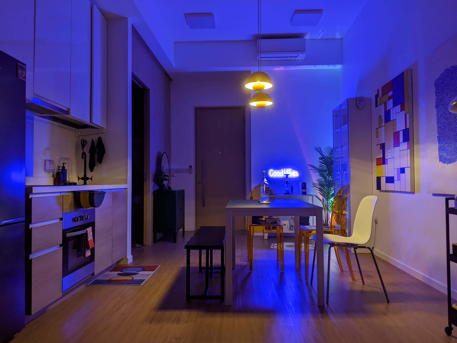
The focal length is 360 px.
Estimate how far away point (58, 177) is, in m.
3.375
